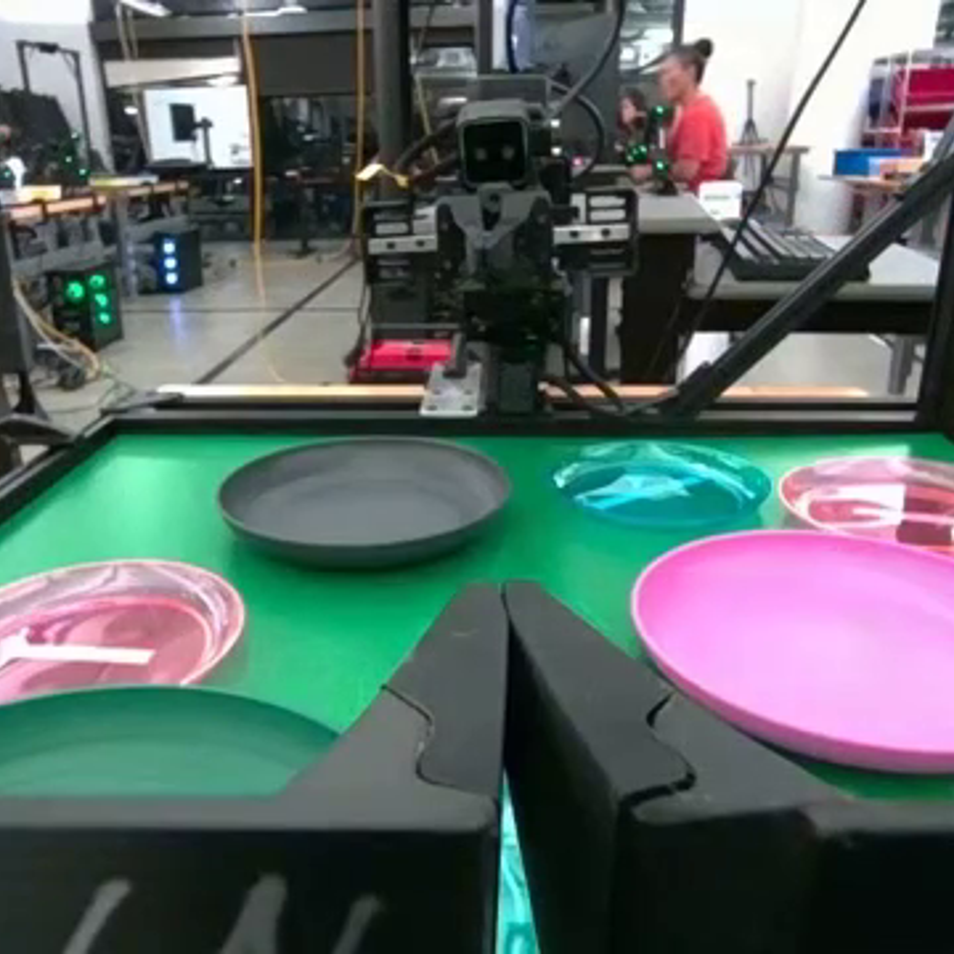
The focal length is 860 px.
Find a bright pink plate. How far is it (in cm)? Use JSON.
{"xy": [865, 647], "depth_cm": 41.3}
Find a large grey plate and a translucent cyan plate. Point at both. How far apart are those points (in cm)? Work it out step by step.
Large grey plate: pixel (374, 502), depth ≈ 60.3 cm
Translucent cyan plate: pixel (645, 480), depth ≈ 62.4 cm
Offset in the image plane ≈ 19.6 cm
Depth offset = 62.4 - 60.3 = 2.1 cm
Total distance = √(offset in the image plane² + depth offset²) = √(19.6² + 2.1²) = 19.7 cm
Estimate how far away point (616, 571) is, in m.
0.500
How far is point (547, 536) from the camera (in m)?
0.549
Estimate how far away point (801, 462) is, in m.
0.677
